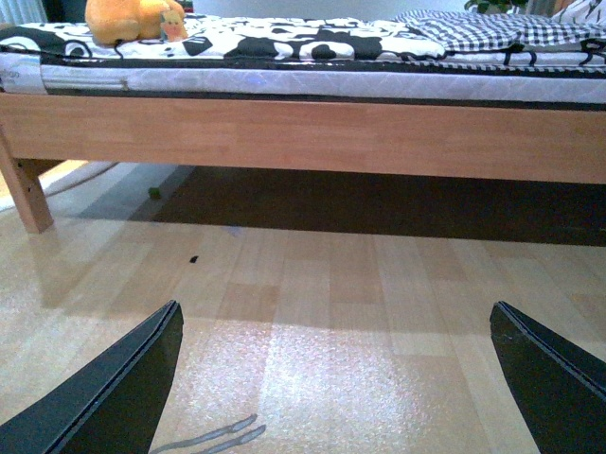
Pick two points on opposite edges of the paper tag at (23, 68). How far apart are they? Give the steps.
True span ≈ 9.2 cm
Opposite edges: (23, 54), (23, 93)
Span in pixels = 93 - 54 = 39 px
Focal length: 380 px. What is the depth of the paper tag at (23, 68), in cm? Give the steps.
Depth = focal length · true span / span in pixels = 380 · 9.2 / 39 = 89.6 cm
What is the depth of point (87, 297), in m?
0.905
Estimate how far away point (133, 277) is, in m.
0.972
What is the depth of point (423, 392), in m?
0.689
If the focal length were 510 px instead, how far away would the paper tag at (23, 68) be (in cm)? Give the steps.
Depth = focal length · true span / span in pixels = 510 · 9.2 / 39 = 120.3 cm
